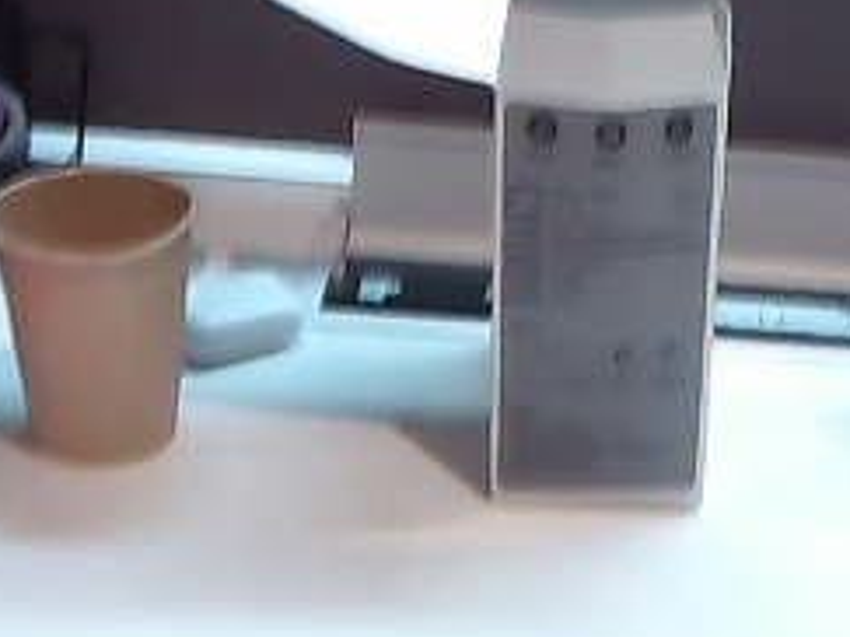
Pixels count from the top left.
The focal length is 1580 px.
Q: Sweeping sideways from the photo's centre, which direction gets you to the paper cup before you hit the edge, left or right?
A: left
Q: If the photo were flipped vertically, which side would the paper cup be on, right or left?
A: left
